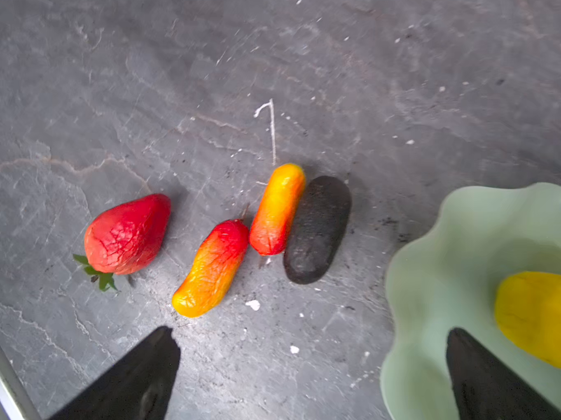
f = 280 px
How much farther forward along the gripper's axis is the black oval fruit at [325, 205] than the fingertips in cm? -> around 14.0 centimeters
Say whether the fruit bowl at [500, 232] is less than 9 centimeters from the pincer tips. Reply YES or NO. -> NO
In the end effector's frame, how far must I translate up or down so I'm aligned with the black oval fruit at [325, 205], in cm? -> down 3.3 centimeters
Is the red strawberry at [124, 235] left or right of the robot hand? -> left
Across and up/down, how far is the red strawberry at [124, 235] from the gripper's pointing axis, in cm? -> left 16.3 centimeters, then down 5.1 centimeters
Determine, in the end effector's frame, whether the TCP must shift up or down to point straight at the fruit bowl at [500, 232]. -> down
